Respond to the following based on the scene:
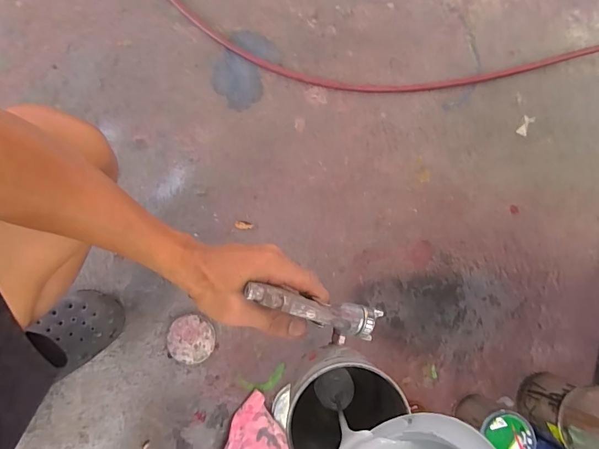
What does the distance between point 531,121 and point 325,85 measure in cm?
38.7

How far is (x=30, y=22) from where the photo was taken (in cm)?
80.4

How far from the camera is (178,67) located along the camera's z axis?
0.748 m

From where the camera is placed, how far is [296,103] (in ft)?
2.373

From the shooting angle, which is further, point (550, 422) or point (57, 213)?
point (550, 422)

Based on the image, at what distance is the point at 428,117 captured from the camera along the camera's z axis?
724mm

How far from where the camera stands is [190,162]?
710 mm

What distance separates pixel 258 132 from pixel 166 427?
1.695 ft

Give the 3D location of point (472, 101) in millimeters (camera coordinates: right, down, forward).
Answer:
(320, -228, 727)

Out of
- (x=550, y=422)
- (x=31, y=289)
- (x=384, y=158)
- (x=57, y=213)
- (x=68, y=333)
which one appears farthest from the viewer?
(x=384, y=158)

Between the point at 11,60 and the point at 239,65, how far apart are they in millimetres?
448

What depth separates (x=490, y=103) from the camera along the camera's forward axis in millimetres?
724

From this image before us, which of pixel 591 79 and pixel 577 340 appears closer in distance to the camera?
pixel 577 340

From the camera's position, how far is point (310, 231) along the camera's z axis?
0.683m

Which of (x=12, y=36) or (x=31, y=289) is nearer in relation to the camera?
(x=31, y=289)

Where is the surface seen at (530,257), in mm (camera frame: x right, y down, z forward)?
(398, 58, 678)

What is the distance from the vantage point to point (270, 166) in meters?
0.700

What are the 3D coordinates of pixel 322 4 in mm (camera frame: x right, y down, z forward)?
(45, -432, 771)

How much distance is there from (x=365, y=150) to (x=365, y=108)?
0.263 ft

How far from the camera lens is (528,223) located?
0.690 meters

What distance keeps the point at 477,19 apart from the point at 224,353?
0.776 meters

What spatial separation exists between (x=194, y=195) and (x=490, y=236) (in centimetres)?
52.1

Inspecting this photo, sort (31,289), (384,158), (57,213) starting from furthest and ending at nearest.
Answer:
(384,158) → (31,289) → (57,213)
